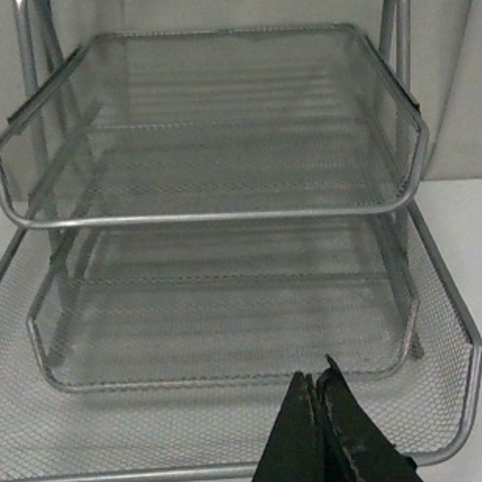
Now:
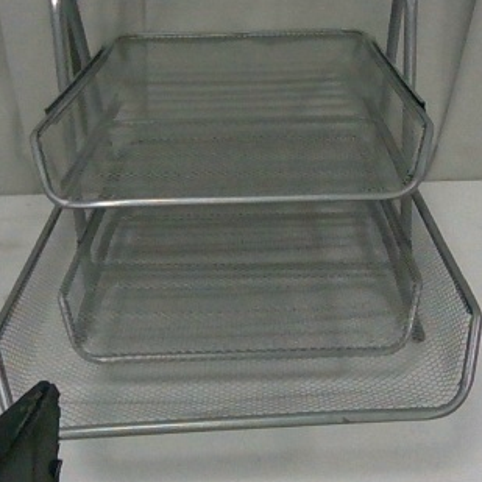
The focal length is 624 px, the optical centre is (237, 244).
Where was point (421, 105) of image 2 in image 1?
[416, 107]
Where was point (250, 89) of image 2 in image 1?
[237, 88]
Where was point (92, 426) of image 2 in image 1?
[52, 477]
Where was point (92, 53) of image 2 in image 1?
[66, 54]
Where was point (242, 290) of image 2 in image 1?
[229, 304]
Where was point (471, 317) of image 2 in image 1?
[472, 348]
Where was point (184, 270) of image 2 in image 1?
[169, 283]
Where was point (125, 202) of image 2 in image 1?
[94, 220]
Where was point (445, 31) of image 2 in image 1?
[442, 24]
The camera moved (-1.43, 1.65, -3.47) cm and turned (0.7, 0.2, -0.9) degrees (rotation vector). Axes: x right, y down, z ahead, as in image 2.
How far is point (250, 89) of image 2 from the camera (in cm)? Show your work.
In image 1: (237, 88)
Lens distortion: small
Corrected for the turn = (237, 88) rotated by (-0.7, -0.2, 0.9) degrees = (237, 96)
Shift in x = 237 − 250 = -13 px
Pixels from centre = 237 − 237 = 0 px
Depth = (focal length × move right − pixels from centre × move ahead) / shift = (624 × (-1.43) − 0 × (-3.47)) / (-13) = (-892.32 − 0) / (-13) = -892.32 / (-13) = 68.6 cm
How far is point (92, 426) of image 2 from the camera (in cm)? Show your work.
In image 1: (52, 477)
Lens distortion: small
Corrected for the turn = (52, 477) rotated by (-0.7, -0.2, 0.9) degrees = (45, 483)
Shift in y = 483 − 426 = 57 px
Pixels from centre = 483 − 244 = 239 px
Depth = (focal length × move down − pixels from centre × move ahead) / shift = (624 × 1.65 − 239 × (-3.47)) / 57 = (1029.6 − (-829.33)) / 57 = 1858.93 / 57 = 32.6 cm
